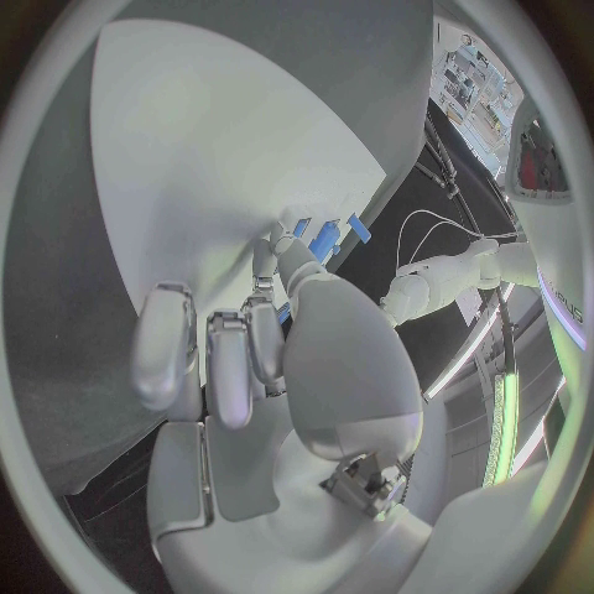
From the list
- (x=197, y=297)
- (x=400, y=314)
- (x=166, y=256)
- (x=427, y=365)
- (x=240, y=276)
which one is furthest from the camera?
(x=427, y=365)

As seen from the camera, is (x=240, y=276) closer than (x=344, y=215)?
Yes

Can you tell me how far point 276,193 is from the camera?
0.326ft

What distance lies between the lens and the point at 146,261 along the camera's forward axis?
0.199 ft

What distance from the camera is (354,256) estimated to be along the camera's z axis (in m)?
0.757

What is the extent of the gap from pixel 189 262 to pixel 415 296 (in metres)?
0.419

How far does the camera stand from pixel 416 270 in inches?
13.73

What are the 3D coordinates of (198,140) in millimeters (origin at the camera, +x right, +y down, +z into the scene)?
(-34, -46, 46)

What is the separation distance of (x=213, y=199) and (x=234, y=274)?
6.3 centimetres

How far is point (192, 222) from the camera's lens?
0.069 m

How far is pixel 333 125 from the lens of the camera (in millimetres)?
87

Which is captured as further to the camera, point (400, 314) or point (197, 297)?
point (400, 314)

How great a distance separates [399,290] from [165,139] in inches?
16.99

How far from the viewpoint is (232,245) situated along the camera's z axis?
0.103 meters

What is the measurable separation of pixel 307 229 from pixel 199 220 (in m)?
0.100

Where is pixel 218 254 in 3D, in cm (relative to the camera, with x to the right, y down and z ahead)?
(-4.6, -2.1, 9.8)

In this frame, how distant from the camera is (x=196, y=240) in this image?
78 millimetres

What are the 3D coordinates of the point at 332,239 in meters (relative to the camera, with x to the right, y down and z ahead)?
(0.041, -0.045, 0.157)

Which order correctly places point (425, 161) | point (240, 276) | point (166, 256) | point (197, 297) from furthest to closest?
point (425, 161), point (240, 276), point (197, 297), point (166, 256)

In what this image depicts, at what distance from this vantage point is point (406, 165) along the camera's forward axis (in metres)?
0.368

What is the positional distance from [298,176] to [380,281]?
0.758m

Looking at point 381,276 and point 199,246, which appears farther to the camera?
point 381,276

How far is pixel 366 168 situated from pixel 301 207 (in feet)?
0.397
